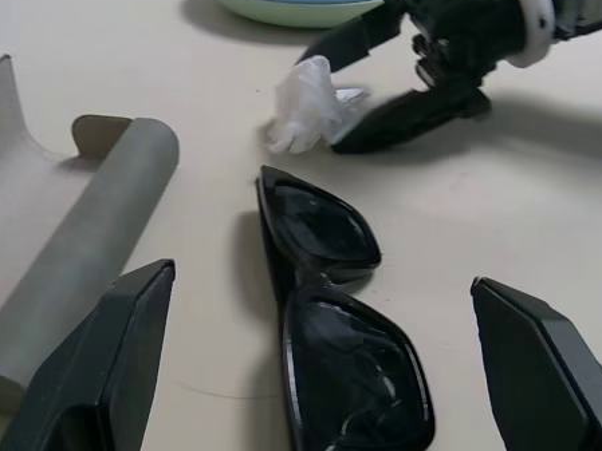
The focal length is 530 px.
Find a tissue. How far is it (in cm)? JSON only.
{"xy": [314, 111], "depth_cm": 29.0}
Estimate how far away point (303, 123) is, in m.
0.293
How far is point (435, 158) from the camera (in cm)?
29.8
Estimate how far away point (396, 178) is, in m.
0.285
